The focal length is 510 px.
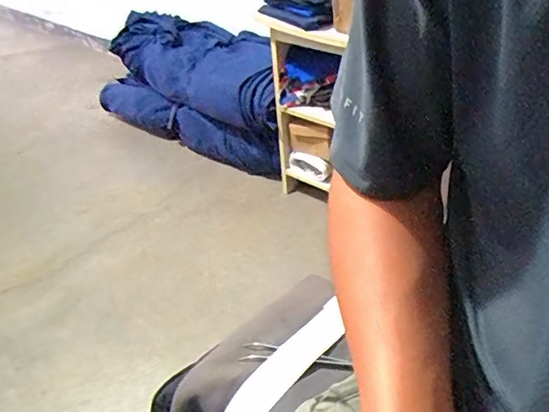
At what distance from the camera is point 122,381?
111.9cm

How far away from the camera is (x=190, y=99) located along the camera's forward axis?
5.735 feet

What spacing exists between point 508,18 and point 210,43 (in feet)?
5.280

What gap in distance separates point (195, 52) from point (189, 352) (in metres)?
1.017

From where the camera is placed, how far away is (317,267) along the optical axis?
4.488ft

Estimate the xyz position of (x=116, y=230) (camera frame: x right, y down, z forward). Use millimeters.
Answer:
(-466, 72, 1528)

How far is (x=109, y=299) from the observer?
1307 mm

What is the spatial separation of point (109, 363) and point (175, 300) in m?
0.232

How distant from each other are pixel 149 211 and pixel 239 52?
582 millimetres

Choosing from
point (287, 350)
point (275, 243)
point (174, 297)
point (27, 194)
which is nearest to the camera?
point (287, 350)

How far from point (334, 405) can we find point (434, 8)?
302mm

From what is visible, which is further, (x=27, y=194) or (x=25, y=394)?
(x=27, y=194)

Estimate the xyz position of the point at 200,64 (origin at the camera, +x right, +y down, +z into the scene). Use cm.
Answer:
(-24.4, -47.1, 170.6)

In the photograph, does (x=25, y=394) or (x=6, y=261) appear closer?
(x=25, y=394)

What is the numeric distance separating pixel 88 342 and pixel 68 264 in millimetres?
279

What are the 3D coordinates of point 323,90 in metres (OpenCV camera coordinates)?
(0.137, -0.319, 1.398)

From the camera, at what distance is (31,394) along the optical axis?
1093mm

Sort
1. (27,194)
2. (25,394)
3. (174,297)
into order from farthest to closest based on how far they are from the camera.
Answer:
(27,194) → (174,297) → (25,394)

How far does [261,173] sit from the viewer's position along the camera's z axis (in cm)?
169.5

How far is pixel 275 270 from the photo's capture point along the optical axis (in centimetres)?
138.1

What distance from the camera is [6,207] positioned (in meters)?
1.601

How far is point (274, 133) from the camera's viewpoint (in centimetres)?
156.0

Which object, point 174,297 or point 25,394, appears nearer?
point 25,394
